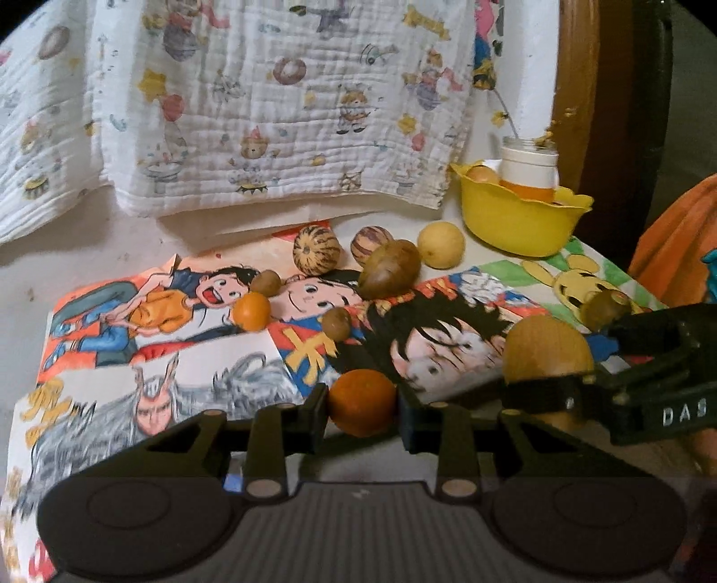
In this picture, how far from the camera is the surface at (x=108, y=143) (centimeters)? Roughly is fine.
20
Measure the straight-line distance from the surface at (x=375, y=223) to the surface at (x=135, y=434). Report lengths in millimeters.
397
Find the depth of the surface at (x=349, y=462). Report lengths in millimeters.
186
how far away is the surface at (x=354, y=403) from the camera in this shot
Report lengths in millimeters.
138
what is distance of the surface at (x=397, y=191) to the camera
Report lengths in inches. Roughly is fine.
16
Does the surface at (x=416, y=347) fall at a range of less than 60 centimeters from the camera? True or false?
true
